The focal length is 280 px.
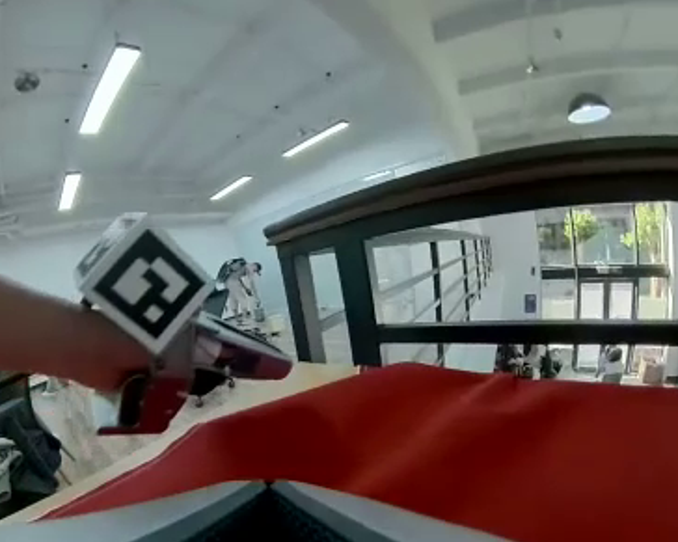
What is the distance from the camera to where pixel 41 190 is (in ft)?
11.332

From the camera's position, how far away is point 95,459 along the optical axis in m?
1.159

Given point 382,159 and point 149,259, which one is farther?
point 382,159

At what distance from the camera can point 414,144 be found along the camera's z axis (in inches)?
194.97

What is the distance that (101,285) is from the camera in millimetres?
121

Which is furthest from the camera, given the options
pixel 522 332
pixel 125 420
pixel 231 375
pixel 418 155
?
pixel 418 155

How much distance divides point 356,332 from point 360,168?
5.410 m

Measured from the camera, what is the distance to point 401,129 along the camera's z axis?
16.734ft

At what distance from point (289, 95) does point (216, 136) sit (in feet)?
5.082

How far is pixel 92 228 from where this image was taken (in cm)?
434.0

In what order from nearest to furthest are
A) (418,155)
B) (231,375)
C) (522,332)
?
1. (231,375)
2. (522,332)
3. (418,155)

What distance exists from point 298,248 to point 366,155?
5326 mm

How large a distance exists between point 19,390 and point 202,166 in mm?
6045

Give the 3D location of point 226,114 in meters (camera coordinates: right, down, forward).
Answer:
(-1.707, -2.683, 4.362)

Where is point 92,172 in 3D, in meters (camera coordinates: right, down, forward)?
(-4.295, -2.122, 4.005)

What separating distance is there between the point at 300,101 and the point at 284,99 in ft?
0.977

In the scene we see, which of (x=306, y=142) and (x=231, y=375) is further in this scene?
(x=306, y=142)

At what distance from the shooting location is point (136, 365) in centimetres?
14.7

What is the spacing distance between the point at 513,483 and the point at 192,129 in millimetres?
5608

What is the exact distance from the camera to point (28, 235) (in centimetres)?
327.6

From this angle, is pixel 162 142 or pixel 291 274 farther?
pixel 162 142

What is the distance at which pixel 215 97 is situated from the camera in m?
3.850

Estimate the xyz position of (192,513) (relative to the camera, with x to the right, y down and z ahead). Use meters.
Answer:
(-0.042, 0.073, 0.057)
